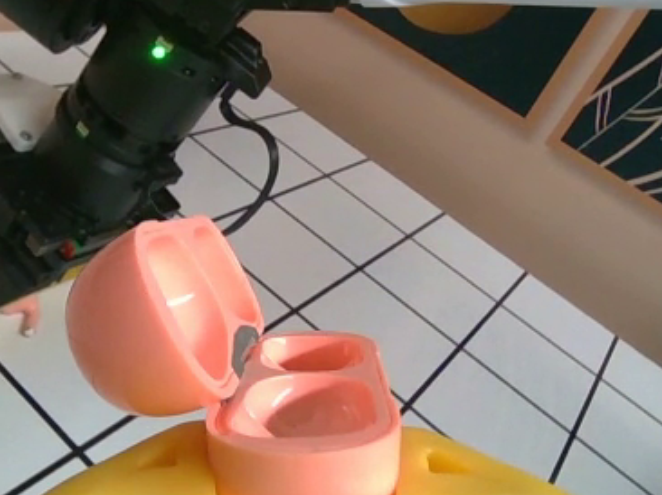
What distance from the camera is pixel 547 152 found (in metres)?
0.751

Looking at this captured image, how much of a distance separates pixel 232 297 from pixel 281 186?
54.4 cm

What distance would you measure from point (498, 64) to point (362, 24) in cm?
16.1

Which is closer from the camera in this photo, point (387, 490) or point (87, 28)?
point (387, 490)

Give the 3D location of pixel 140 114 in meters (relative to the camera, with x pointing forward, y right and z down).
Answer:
(0.301, -0.082, -0.057)

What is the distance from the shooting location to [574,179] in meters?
0.746

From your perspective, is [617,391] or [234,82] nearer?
[234,82]

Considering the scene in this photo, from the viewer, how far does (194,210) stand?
55.1cm

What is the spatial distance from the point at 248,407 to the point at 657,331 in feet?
2.457

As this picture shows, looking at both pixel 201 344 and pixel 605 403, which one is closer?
pixel 201 344

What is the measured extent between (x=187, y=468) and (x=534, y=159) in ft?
2.390

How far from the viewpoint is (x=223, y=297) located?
0.326ft

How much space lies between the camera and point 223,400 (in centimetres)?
8.0

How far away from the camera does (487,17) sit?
0.741 m

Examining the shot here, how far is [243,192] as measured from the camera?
606mm

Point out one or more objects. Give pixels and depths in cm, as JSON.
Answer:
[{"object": "salmon-pink charging case", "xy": [299, 445], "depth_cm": 7.1}]

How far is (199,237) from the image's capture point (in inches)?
3.91

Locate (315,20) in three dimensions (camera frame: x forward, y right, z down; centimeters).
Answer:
(83.0, -1.8, -26.7)
